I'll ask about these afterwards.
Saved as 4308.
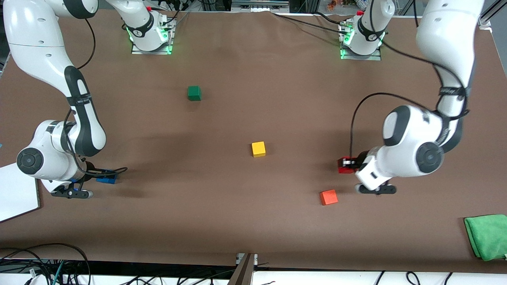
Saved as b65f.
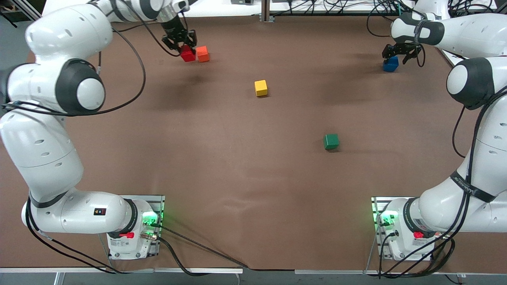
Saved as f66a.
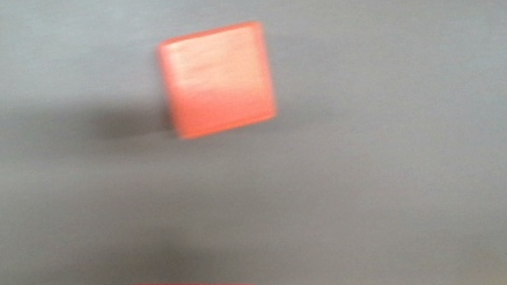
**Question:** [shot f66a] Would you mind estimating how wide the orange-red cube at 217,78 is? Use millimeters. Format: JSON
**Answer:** {"estimate_mm": 57}

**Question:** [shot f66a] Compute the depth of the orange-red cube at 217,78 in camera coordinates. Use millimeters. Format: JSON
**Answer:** {"estimate_mm": 231}

